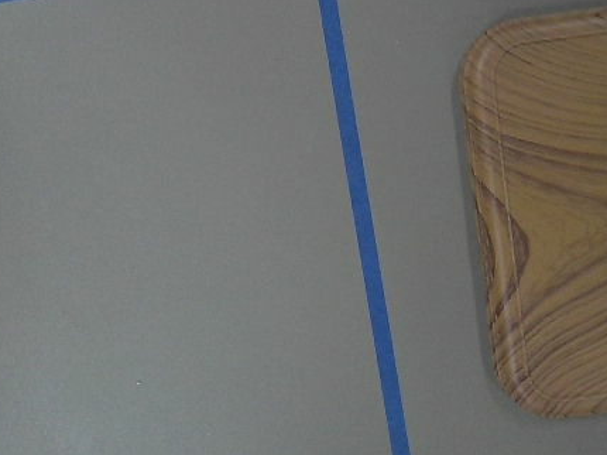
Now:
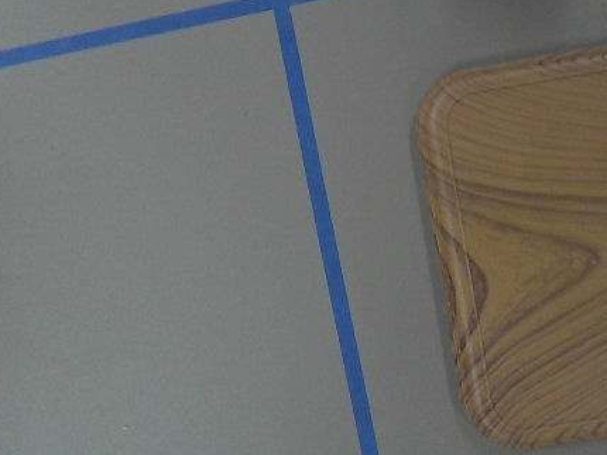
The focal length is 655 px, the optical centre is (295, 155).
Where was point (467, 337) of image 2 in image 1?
[505, 301]
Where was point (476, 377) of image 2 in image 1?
[512, 344]
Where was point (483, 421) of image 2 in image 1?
[517, 389]
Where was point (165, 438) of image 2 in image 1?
[182, 400]
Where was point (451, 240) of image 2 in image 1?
[493, 200]
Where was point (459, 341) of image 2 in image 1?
[495, 305]
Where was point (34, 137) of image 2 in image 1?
[49, 78]
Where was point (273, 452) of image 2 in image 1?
[295, 417]
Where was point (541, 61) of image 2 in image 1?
[597, 12]
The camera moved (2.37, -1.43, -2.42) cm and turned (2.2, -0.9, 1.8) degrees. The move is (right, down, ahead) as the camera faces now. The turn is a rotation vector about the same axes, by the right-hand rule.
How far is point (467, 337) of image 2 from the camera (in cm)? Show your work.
Match in image 1: (505, 301)
Lens distortion: small
Corrected for the turn = (505, 301) rotated by (-2.2, 0.9, -1.8) degrees = (523, 322)
Parallax in x = 523 - 467 = 56 px
Pixels from centre = 523 - 295 = 228 px
Depth = (focal length · move right - pixels from centre · move ahead) / parallax = (655 · 2.37 - 228 · (-2.42)) / 56 = (1552.35 - (-551.76)) / 56 = 2104.11 / 56 = 37.6 cm
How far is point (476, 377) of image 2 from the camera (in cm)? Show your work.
Match in image 1: (512, 344)
Lens distortion: small
Corrected for the turn = (512, 344) rotated by (-2.2, 0.9, -1.8) degrees = (532, 365)
Parallax in x = 532 - 476 = 56 px
Pixels from centre = 532 - 295 = 237 px
Depth = (focal length · move right - pixels from centre · move ahead) / parallax = (655 · 2.37 - 237 · (-2.42)) / 56 = (1552.35 - (-573.54)) / 56 = 2125.89 / 56 = 38.0 cm
